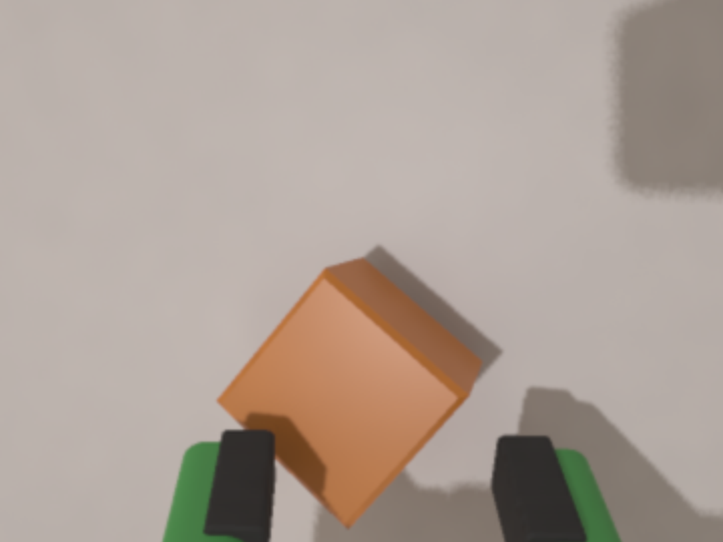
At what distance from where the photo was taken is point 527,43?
14.9cm

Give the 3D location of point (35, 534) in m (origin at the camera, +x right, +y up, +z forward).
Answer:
(-0.078, -0.063, 0.183)

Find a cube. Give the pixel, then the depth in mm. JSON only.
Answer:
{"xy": [352, 386], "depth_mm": 129}

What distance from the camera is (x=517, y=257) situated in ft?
0.501

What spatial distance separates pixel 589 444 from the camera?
15.3 centimetres

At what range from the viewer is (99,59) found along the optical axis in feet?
0.556

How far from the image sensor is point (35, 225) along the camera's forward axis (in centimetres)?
17.6

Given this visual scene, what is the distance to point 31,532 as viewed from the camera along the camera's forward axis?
0.183 m

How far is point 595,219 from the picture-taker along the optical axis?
14.9 cm

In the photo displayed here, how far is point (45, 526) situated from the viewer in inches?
7.16
